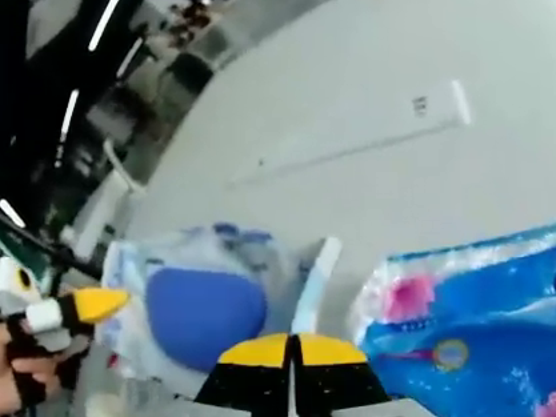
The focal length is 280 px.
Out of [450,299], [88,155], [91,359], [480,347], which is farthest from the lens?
[88,155]

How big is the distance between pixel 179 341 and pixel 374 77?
1.052 ft

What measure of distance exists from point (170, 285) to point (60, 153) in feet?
15.72

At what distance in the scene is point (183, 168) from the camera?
0.57m

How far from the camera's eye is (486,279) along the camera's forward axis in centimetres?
11.2

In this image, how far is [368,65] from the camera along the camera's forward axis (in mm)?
305

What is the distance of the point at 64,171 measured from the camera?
3.49 meters

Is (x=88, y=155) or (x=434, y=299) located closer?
(x=434, y=299)

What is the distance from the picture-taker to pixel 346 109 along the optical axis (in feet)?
0.95

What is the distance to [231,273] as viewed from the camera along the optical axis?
0.18m

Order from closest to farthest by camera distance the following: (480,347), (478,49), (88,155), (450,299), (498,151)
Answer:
(480,347) → (450,299) → (498,151) → (478,49) → (88,155)

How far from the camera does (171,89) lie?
11.217ft

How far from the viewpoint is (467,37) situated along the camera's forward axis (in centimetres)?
21.3

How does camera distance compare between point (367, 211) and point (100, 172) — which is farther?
point (100, 172)

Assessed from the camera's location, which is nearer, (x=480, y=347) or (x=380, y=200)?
(x=480, y=347)

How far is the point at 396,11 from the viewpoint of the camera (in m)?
0.34

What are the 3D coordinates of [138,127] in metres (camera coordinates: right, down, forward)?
(-2.086, -1.205, 3.726)

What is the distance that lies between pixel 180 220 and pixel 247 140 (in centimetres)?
16.3

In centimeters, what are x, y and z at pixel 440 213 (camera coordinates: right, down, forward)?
(10.5, 0.4, 16.2)

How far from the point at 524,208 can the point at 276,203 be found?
0.722ft

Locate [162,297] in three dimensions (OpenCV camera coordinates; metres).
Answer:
(-0.087, 0.067, 0.192)

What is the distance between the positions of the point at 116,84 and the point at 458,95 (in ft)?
14.41
